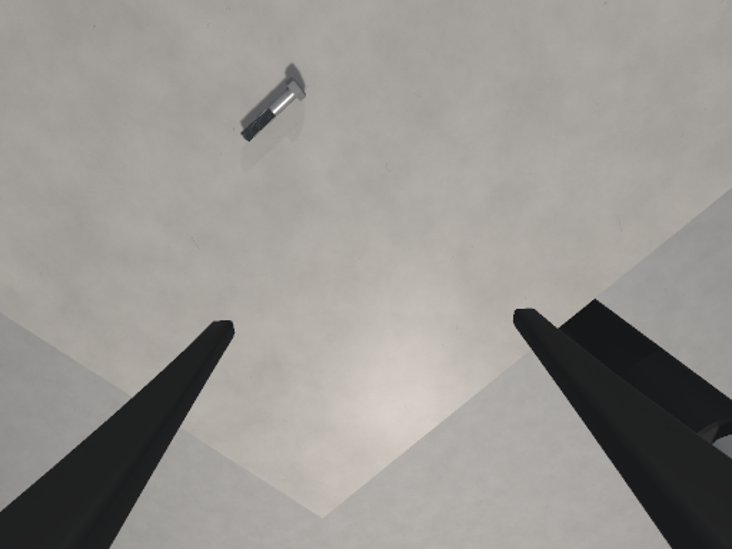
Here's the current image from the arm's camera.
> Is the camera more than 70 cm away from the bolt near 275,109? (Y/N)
N
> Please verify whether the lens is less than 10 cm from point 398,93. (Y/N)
N
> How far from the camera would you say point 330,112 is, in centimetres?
Roughly 32.1 cm
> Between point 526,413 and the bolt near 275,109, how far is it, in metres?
Roughly 1.280 m
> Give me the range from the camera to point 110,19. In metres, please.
Roughly 0.298 m
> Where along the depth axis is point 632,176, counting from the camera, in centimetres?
Roughly 34.0 cm
